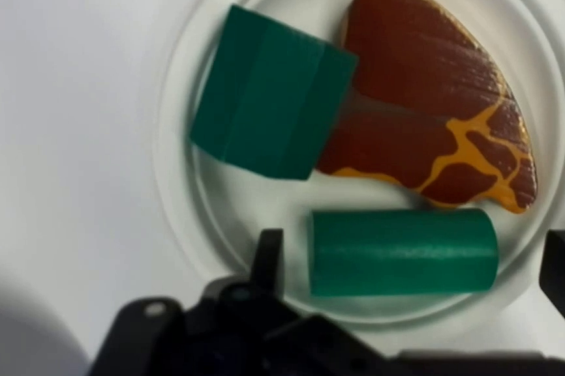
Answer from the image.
Input: If the photo were rotated 90 degrees clockwise, which would be further right: the brown toy steak or the green cylinder block located at column 403, row 252?
[A] the green cylinder block
[B] the brown toy steak
Output: [B] the brown toy steak
Input: Suppose the picture is spun 180°: on which side of the faceted green block located at column 274, row 94 does the brown toy steak land, left or right?
[A] right
[B] left
Output: [B] left
Input: After a quarter turn counterclockwise, is the brown toy steak below or above the faceted green block located at column 274, row 94?
[A] above
[B] below
Output: [A] above
Input: Would the green cylinder block located at column 403, row 252 have a smaller row number than the brown toy steak in an image array where row 0 is the top?
[A] yes
[B] no
Output: [B] no
